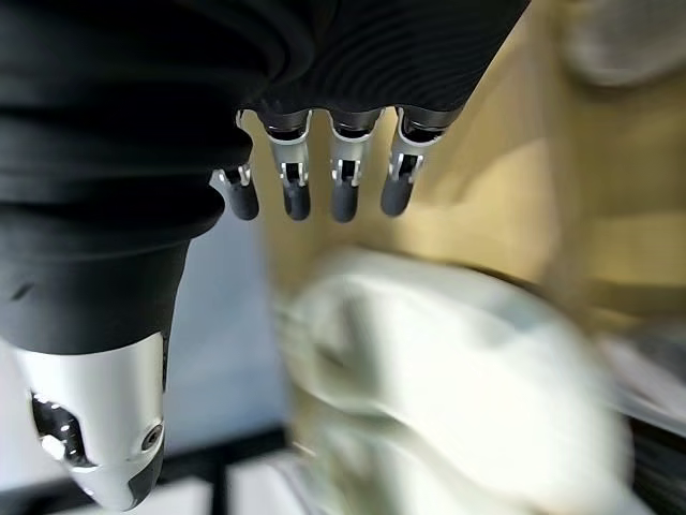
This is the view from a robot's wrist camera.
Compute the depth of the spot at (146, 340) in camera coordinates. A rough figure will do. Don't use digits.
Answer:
Eight centimetres.
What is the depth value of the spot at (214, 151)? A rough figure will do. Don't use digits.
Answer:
Six centimetres.
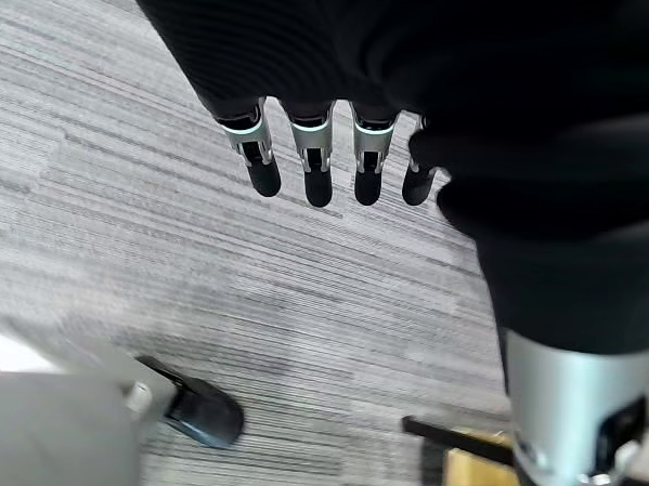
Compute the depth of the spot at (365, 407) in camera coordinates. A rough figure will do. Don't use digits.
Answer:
Fifty-four centimetres.
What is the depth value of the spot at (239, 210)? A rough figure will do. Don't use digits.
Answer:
Fifty-seven centimetres.
